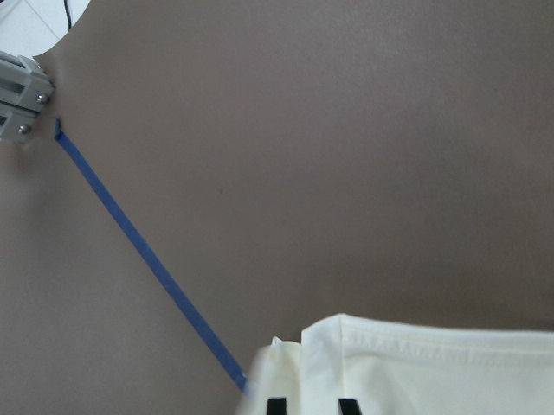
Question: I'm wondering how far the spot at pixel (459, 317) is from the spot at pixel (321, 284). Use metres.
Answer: approx 0.074 metres

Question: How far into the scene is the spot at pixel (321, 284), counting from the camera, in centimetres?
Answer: 23.4 centimetres, roughly.

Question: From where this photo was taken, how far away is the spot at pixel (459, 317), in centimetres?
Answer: I'd say 20.0 centimetres.

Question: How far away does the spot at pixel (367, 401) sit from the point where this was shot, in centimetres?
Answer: Somewhere near 20.1 centimetres.

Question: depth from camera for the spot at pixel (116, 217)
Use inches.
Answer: 12.2 inches, roughly.

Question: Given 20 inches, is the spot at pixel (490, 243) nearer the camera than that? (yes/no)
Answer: yes

